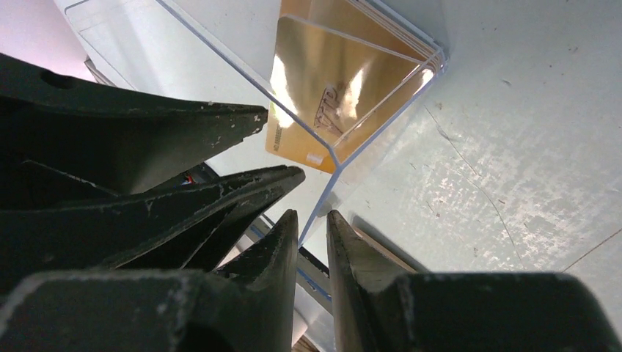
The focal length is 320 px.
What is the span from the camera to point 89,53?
542 mm

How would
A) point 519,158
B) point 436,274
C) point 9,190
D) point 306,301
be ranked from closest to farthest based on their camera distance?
point 436,274 → point 9,190 → point 519,158 → point 306,301

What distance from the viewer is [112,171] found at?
12.4 cm

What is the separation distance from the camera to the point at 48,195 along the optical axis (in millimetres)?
105

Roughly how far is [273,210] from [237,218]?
0.230 meters

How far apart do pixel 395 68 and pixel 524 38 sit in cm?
3.9

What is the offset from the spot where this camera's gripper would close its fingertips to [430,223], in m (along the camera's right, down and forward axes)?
(0.065, 0.008, 0.024)

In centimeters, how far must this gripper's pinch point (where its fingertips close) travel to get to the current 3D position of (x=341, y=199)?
8.1

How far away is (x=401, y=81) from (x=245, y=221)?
3.14 inches

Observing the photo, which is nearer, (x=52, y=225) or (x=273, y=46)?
(x=52, y=225)

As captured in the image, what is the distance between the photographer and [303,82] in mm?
141

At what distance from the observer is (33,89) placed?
9.0 cm

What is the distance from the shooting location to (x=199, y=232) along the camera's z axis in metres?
0.102

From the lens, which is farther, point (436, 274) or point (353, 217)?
point (353, 217)

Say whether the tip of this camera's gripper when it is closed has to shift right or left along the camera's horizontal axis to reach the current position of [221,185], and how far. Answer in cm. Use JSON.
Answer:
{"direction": "left", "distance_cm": 3.1}

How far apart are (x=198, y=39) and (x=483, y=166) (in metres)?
0.205

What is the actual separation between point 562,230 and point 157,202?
0.144 m

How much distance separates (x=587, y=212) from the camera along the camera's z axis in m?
0.108

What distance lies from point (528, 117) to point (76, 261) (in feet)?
0.438

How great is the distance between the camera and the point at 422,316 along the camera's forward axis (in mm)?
31

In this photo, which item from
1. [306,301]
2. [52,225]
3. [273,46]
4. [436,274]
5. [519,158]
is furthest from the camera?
[306,301]

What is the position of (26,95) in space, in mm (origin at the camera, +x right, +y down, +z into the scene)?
(-80, -23, 87)

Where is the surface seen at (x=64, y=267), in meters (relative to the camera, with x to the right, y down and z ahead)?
(-0.054, 0.019, 0.067)

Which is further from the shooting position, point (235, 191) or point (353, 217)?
point (353, 217)

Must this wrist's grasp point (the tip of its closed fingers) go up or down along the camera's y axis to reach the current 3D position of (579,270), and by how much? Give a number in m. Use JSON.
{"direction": "down", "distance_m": 0.020}

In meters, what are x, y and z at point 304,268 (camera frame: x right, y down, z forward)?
(-0.011, 0.116, 0.400)

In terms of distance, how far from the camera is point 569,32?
8.2cm
